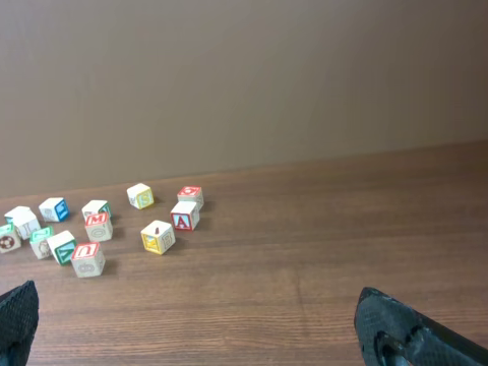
**Question:** remaining gripper advance to the green-faced cube seen at (61, 242) in metres?
**Answer:** 0.286 m

**Question:** remaining gripper advance to the white cube seen at (97, 223) in metres?
**Answer:** 0.327 m

**Question:** Please say if the green-faced cube seen at (61, 242) is on the left or right of the tool.
**Answer:** left

**Question:** Operator question: is the white cube seen at (97, 223) to the gripper's left in this view?
**Answer:** yes

